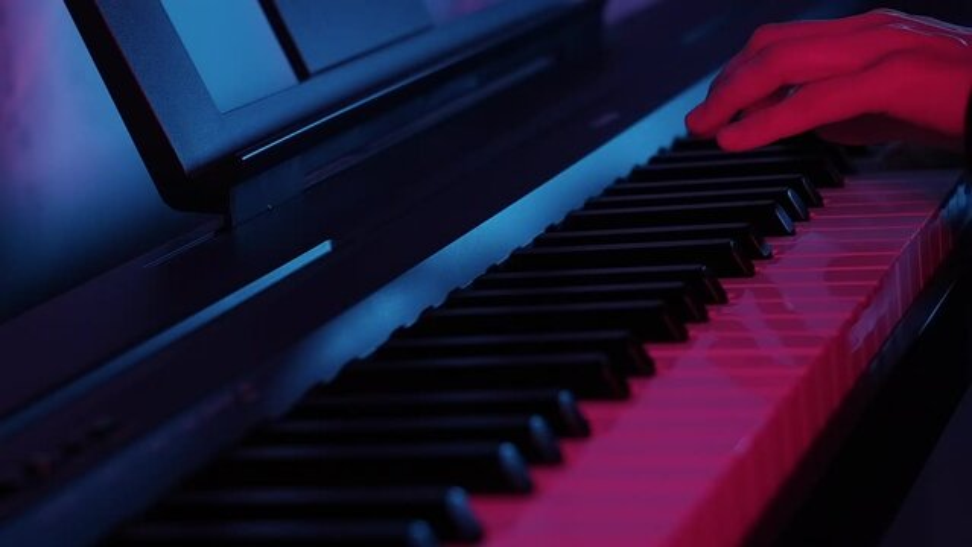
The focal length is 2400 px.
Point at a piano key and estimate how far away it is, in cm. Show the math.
Location: (374, 467)
Edges: (189, 485), (524, 467)
Size in the image = sqrt((524 - 189)^2 + (485 - 467)^2) = 335 px
True size: about 8.0 cm
Distance from the camera = focal length * true size / size in the image = 2400 * 8.0 / 335 = 57.3 cm
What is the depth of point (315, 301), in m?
0.651
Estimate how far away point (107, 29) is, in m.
0.695
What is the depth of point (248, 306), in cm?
64.2
